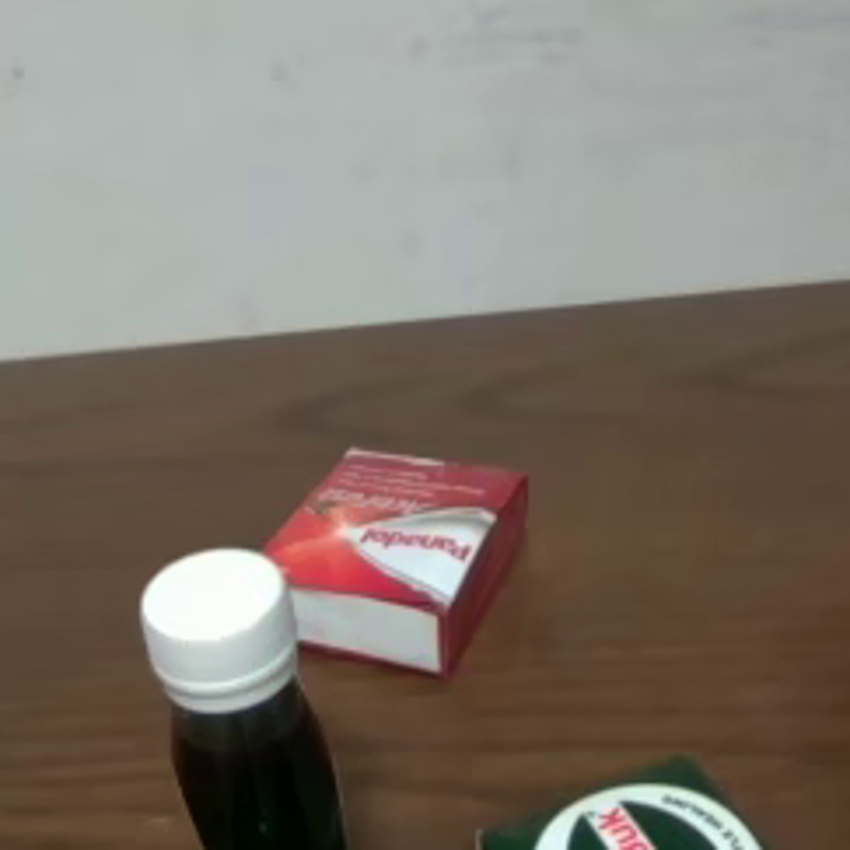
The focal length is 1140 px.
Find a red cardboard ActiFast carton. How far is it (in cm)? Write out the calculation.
Pixel: (397, 540)
Edges: (281, 530), (500, 578)
Span in the image = sqrt((500 - 281)^2 + (578 - 530)^2) = 224 px
True span ≈ 7.6 cm
Depth = focal length * true span / span in the image = 1140 * 7.6 / 224 = 38.7 cm
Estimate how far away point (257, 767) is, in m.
0.232
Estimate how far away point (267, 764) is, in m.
0.233
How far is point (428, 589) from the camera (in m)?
0.358
